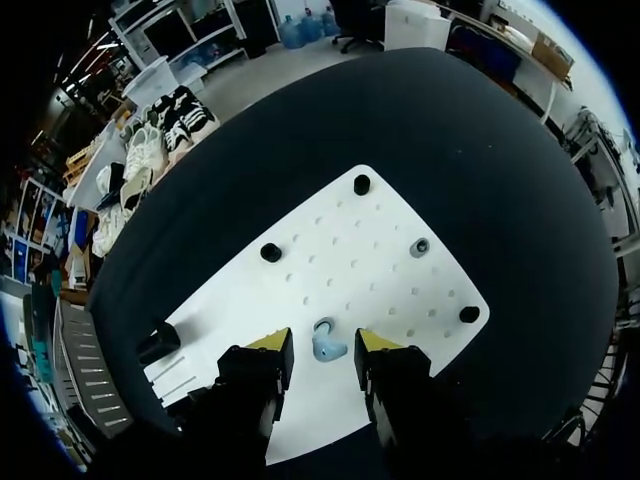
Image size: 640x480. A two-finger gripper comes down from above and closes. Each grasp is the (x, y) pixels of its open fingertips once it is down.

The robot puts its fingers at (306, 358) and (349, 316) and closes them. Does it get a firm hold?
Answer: Yes

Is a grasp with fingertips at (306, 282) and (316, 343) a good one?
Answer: No

